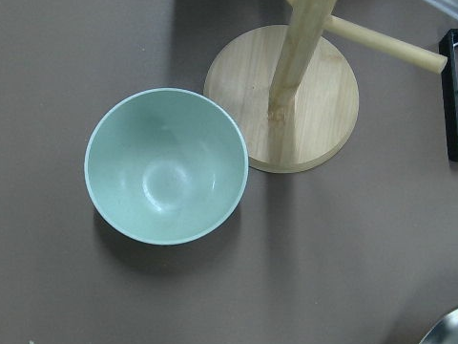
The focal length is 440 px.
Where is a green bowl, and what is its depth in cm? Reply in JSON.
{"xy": [165, 161], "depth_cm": 41.3}
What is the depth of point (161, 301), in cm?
39.6
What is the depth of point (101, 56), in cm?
44.3
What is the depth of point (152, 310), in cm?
39.4
